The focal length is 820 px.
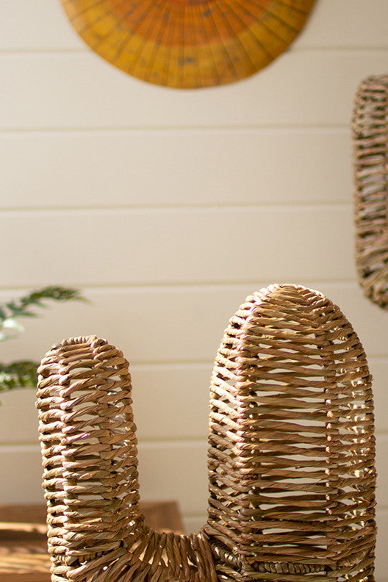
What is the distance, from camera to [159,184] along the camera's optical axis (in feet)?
5.71

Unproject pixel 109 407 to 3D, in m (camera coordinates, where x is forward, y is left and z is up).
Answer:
(0.53, 0.05, -0.07)

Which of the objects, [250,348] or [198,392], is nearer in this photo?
[250,348]

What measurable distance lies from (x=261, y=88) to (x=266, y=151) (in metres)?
0.13

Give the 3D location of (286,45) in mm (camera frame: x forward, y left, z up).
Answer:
(1721, -192, 512)

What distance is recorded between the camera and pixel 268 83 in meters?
1.74

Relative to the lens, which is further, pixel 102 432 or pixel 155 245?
pixel 155 245

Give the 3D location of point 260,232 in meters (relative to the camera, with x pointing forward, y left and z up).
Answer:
(1.75, -0.14, 0.12)

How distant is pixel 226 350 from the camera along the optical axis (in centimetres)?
55

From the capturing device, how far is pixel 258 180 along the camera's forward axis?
5.75ft

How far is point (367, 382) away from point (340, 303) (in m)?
1.23

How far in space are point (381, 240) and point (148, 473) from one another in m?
0.93

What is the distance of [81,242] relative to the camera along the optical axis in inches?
68.2

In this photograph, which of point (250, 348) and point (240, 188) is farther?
point (240, 188)

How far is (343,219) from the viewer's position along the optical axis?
5.79 ft

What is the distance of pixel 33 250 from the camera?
173 cm

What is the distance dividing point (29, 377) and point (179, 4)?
833 mm

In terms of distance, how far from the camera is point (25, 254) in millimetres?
1730

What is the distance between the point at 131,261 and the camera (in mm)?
1740

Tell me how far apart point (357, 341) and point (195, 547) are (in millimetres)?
179

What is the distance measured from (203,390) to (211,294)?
0.21m
